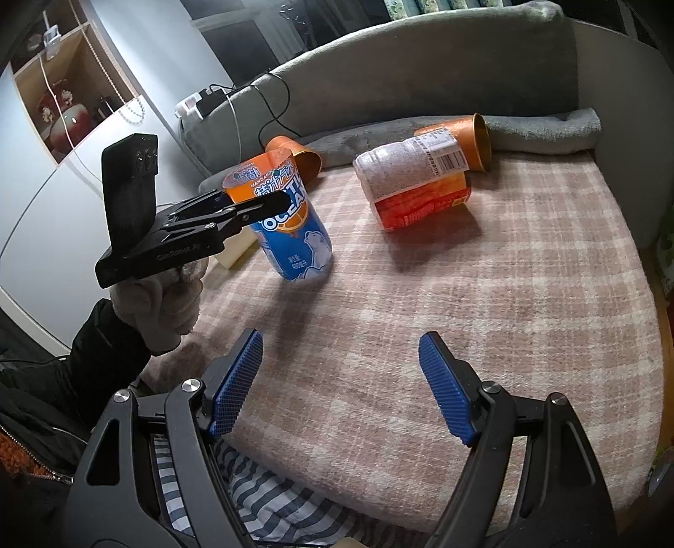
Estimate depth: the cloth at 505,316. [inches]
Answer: It's 6.2 inches away.
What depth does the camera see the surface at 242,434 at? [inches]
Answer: Roughly 7.2 inches from the viewpoint.
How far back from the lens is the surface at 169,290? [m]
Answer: Roughly 0.197 metres from the viewpoint.
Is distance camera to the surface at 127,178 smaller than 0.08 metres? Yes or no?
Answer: No
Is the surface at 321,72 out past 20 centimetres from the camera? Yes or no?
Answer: Yes
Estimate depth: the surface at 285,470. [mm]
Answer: That's 156 millimetres.
